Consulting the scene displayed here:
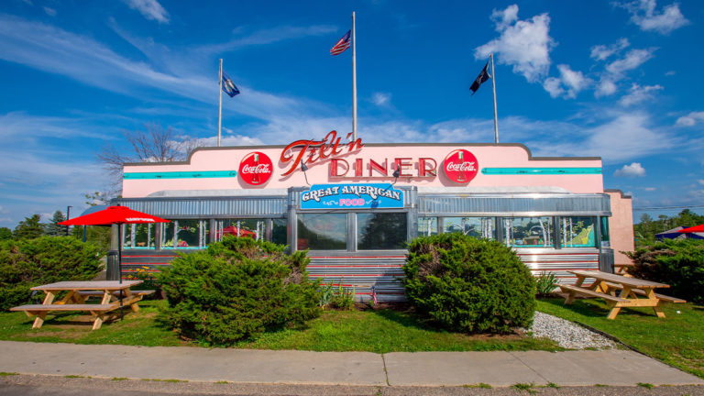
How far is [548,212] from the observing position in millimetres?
10742

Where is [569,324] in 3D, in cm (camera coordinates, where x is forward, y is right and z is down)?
(716, 418, 242)

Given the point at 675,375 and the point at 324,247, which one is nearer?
the point at 675,375

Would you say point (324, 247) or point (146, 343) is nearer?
point (146, 343)

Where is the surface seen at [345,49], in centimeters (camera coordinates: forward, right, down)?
(1706, -31, -681)

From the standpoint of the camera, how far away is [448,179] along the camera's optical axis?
44.4 ft

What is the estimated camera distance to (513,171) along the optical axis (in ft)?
44.5

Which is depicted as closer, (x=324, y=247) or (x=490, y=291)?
(x=490, y=291)

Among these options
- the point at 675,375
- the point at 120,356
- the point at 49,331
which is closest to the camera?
the point at 675,375

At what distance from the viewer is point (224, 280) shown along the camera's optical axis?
6.02 meters

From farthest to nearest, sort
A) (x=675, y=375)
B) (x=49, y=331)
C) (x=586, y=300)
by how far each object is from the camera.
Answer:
(x=586, y=300) → (x=49, y=331) → (x=675, y=375)

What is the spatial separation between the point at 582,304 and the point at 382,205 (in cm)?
533

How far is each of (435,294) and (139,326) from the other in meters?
5.69

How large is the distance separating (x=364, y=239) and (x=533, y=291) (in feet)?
13.8

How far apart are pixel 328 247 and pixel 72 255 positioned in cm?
644

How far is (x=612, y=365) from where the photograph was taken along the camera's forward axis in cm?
508

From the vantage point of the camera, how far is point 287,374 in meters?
4.82

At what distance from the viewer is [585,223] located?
10.8m

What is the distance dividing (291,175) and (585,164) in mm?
10720

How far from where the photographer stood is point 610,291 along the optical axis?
31.7 feet

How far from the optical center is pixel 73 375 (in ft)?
15.9

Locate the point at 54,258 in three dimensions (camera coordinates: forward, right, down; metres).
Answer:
(9.07, -7.23, 1.46)

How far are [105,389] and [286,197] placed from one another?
651 centimetres
